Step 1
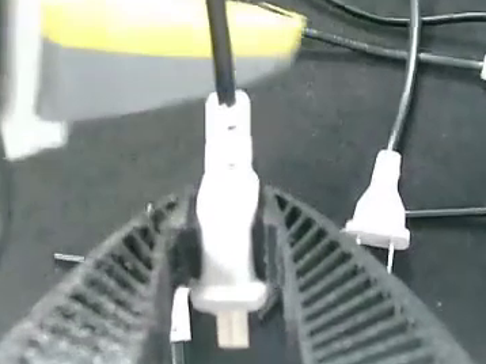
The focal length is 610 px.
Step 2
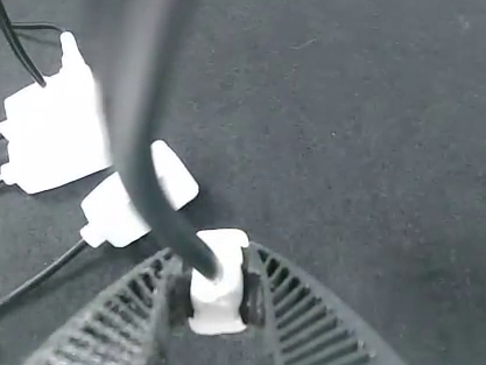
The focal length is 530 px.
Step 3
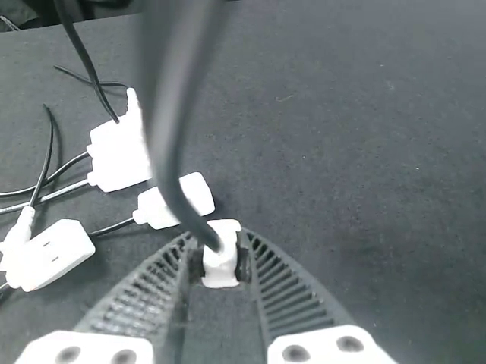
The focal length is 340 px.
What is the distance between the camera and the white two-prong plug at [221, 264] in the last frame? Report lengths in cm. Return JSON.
{"result_cm": 11.7}
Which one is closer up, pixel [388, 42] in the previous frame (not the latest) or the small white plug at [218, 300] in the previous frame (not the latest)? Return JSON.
{"result": "small white plug at [218, 300] in the previous frame (not the latest)"}
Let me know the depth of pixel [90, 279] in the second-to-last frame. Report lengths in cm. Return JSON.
{"result_cm": 24.4}
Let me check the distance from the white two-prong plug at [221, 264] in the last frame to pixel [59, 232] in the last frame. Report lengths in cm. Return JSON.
{"result_cm": 16.3}
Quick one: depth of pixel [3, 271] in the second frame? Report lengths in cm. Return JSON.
{"result_cm": 25.3}
